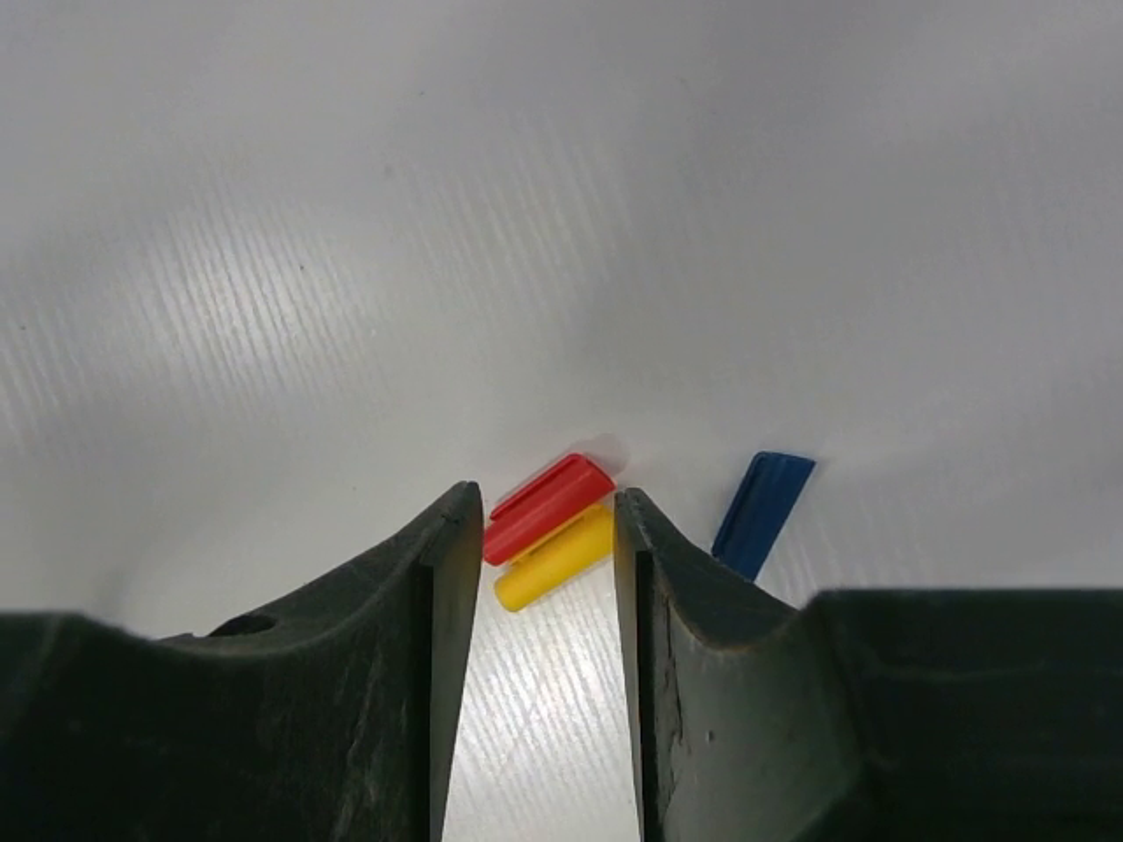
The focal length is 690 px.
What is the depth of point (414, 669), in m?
0.094
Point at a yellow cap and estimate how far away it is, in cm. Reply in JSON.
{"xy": [553, 558], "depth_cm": 19.0}
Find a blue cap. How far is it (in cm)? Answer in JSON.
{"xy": [764, 513], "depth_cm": 18.1}
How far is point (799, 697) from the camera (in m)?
0.040
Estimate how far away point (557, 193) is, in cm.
18.4
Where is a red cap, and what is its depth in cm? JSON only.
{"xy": [550, 506], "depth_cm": 18.9}
